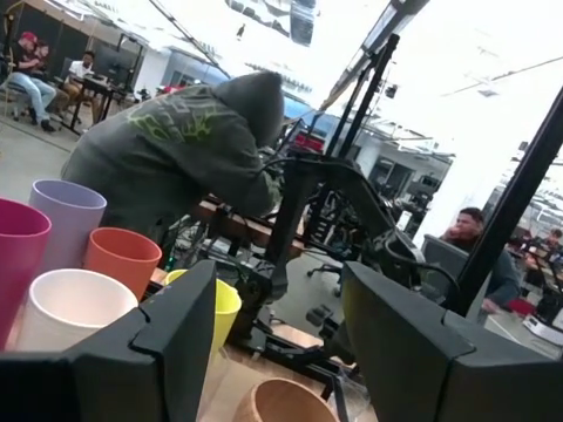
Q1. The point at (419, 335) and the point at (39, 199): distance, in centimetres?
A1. It comes to 40.1 cm.

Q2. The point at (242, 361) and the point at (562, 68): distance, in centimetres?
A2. It comes to 472.7 cm.

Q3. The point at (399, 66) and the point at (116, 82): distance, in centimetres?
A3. It comes to 374.4 cm.

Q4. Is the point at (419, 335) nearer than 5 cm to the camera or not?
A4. no

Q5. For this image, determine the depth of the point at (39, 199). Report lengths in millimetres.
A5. I'd say 364 mm.

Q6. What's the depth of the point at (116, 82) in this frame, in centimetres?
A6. I'd estimate 501.1 cm.

